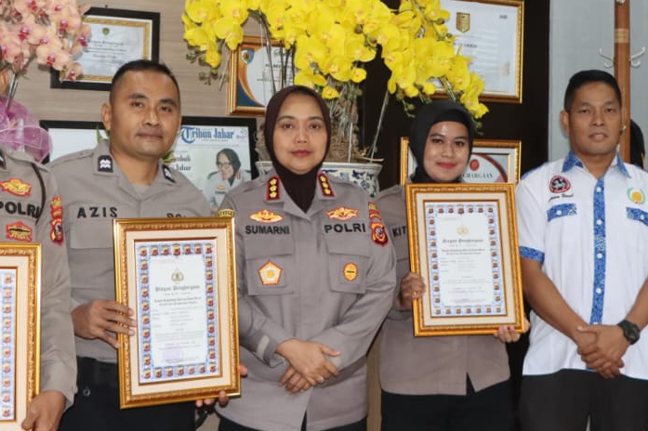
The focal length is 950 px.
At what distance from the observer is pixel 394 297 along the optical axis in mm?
2686

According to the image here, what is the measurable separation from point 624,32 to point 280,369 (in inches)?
77.3

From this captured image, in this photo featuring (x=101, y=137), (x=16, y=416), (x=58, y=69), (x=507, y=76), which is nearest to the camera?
(x=16, y=416)

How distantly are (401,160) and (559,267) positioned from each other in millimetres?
866

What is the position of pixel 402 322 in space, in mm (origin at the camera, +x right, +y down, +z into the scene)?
(232, 318, 2832)

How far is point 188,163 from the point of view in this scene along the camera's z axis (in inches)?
129

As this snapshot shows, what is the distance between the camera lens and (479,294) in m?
2.72

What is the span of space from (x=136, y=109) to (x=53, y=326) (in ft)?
1.94

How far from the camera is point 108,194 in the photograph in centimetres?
248

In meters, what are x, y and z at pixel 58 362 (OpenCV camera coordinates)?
(-0.61, 0.34, 2.22)

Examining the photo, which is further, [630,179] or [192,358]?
[630,179]

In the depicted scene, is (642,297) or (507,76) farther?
(507,76)

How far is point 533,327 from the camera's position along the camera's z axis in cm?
291

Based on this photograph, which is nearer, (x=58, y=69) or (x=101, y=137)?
(x=58, y=69)

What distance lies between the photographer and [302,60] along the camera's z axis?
2.64 metres

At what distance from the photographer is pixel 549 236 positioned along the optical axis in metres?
2.93

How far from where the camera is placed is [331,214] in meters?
2.62

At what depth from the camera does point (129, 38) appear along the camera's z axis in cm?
322

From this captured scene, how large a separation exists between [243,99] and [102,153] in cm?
93

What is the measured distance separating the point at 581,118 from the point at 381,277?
0.83 metres

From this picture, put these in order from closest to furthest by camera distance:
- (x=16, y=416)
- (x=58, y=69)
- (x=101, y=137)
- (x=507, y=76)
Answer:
(x=16, y=416) < (x=58, y=69) < (x=101, y=137) < (x=507, y=76)

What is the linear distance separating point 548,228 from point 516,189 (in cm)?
19

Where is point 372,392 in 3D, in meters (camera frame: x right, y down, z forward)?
(0.16, 0.57, 3.08)
